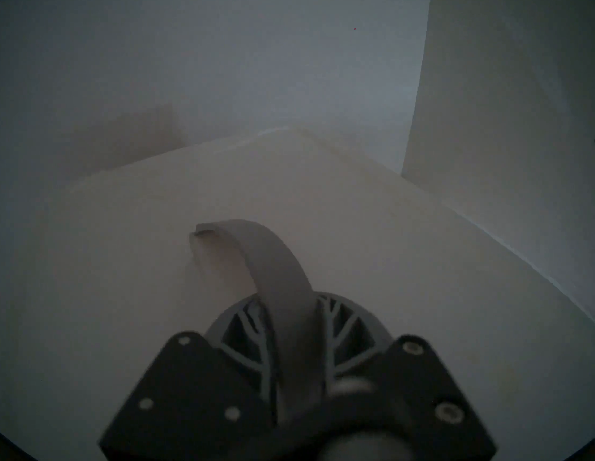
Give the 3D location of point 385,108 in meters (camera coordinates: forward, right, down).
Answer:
(0.505, 0.182, -0.250)

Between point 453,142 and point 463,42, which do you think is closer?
point 463,42

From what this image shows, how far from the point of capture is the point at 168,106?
0.325 metres

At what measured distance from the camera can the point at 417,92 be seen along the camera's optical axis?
520mm

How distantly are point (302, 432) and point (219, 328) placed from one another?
1.93 inches

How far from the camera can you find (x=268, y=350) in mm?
84

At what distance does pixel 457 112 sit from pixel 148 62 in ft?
1.739

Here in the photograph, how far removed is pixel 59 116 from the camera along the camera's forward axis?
26.1cm

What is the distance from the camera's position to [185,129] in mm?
354

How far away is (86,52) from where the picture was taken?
237 mm

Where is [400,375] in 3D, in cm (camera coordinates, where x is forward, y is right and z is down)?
(6.5, 2.7, 3.8)

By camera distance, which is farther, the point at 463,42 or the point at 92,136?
the point at 463,42

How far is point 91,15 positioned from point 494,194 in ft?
2.248

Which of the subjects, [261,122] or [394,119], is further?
[394,119]

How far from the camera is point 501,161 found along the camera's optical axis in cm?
42.3

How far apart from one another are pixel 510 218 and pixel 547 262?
10.7 cm

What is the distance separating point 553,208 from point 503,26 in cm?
31.2

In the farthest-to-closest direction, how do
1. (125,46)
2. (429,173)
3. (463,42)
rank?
(429,173)
(463,42)
(125,46)

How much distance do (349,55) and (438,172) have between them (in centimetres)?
32.5

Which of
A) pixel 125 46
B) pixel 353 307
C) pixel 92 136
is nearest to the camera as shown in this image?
pixel 353 307

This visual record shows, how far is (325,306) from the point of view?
108 millimetres

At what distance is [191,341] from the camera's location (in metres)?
0.080

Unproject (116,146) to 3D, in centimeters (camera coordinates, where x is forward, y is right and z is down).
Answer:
(32.1, -24.6, -11.2)
